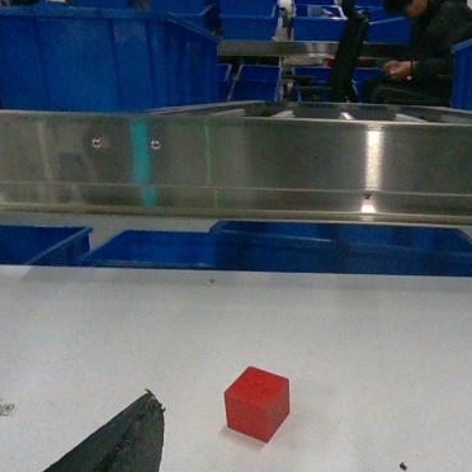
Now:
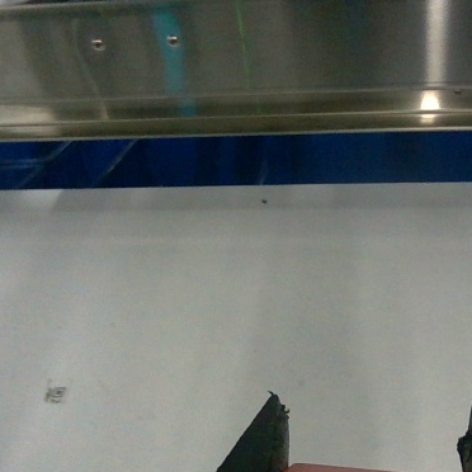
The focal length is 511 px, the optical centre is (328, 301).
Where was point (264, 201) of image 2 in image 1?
[212, 280]
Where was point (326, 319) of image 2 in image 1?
[257, 359]
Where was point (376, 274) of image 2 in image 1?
[301, 331]
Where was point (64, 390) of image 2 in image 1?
[12, 406]
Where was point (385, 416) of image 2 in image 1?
[302, 426]
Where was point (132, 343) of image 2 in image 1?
[83, 373]
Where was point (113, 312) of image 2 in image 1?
[68, 351]
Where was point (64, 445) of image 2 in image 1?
[6, 447]
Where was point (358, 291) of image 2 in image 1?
[286, 342]
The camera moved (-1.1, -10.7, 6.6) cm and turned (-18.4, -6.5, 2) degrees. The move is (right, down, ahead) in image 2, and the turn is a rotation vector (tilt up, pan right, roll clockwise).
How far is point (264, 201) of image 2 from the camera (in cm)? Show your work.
Match in image 1: (212, 280)
Lens distortion: small
Without the rotation = (212, 280) rotated by (18.4, 6.5, -2) degrees = (263, 113)
Disparity in y = 113 - 201 = -88 px
Pixels from centre = 113 - 301 = -188 px
Depth = (focal length × move down - pixels from centre × move ahead) / disparity = (511 × (-10.7) - (-188) × 6.6) / (-88) = (-5467.7 - (-1240.8)) / (-88) = -4226.9 / (-88) = 48.0 cm
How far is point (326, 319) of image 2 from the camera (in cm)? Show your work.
Match in image 1: (257, 359)
Lens distortion: small
Without the rotation = (257, 359) rotated by (18.4, 6.5, -2) degrees = (314, 195)
Disparity in y = 195 - 319 = -124 px
Pixels from centre = 195 - 301 = -106 px
Depth = (focal length × move down - pixels from centre × move ahead) / disparity = (511 × (-10.7) - (-106) × 6.6) / (-124) = (-5467.7 - (-699.6)) / (-124) = -4768.1 / (-124) = 38.5 cm
